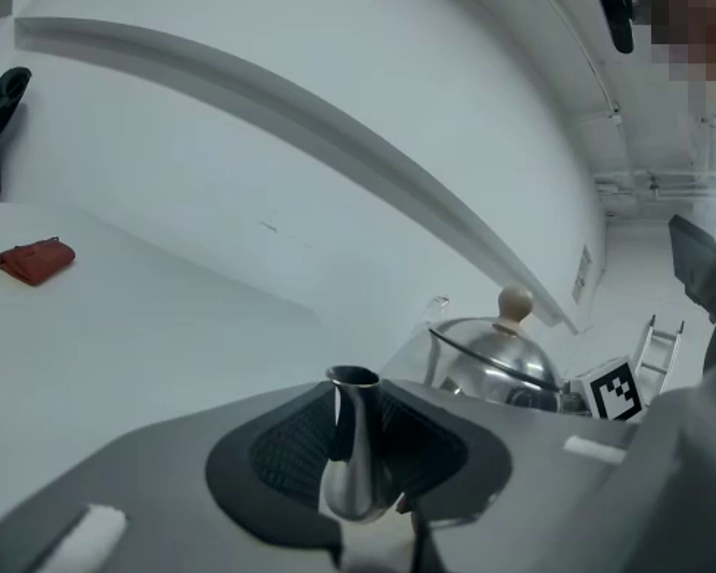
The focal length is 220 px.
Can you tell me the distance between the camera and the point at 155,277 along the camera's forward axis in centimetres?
42.6

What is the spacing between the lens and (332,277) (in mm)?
932

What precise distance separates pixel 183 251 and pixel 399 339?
1.056 meters

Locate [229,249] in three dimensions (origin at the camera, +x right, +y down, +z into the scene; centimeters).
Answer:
(-48.1, -13.5, 75.6)

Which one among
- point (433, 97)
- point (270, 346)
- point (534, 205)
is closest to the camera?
point (270, 346)

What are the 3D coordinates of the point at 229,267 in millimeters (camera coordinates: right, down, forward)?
(-486, -70, 769)

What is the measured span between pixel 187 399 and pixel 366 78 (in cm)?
104.7

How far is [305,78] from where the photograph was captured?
1.900ft

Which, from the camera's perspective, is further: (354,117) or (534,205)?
(534,205)

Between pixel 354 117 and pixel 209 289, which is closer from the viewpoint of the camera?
pixel 209 289

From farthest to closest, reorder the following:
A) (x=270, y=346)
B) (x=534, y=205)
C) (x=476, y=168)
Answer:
1. (x=534, y=205)
2. (x=476, y=168)
3. (x=270, y=346)

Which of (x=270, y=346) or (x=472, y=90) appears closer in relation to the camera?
(x=270, y=346)

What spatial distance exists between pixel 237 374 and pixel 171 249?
0.677 m

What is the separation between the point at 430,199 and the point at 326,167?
525 mm

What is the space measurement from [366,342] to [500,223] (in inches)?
37.73

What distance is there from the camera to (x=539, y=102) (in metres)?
1.065

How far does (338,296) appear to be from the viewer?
96.2 centimetres

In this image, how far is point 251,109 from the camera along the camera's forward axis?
654 millimetres

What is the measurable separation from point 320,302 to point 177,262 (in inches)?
21.98

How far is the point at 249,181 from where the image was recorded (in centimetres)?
72.6

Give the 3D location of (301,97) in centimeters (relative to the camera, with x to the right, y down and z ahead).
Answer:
(-20.6, -67.3, 63.3)

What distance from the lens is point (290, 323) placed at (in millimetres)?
634

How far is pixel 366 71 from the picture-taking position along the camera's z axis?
64.3 cm
